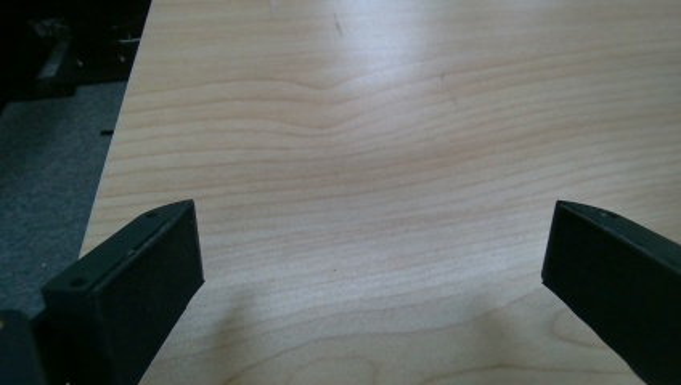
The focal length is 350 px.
Judging from the image, how far is the spot at x=548, y=24 from the spot at x=487, y=161? (in cm) Estimated: 11.0 centimetres.
The spot at x=495, y=32 to the spot at x=103, y=53, how far? (in cm) Estimated: 165.8 centimetres.
Is the camera more than 27 centimetres away from the spot at x=487, y=161? no
Check whether the spot at x=548, y=24 lies at a greater depth than the spot at x=514, y=170. yes
